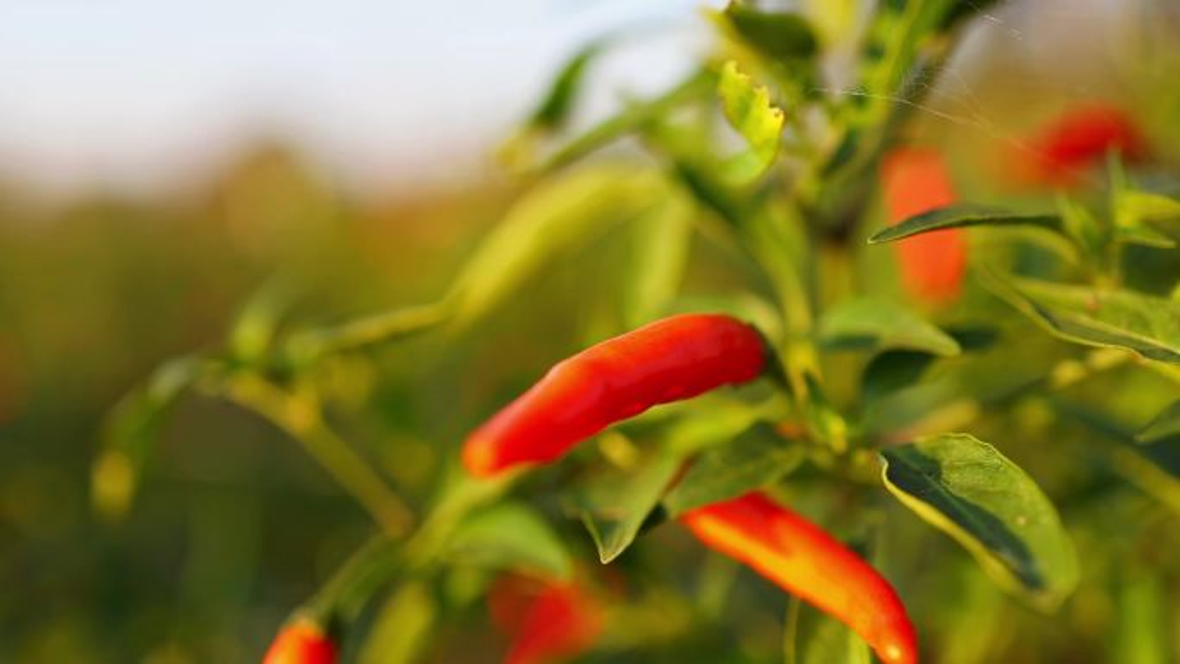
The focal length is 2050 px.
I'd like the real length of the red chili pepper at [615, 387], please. Approximately 44 millimeters
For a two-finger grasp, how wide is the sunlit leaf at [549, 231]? Approximately 13 millimeters
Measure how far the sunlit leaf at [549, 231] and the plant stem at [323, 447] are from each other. Approximately 64 millimeters
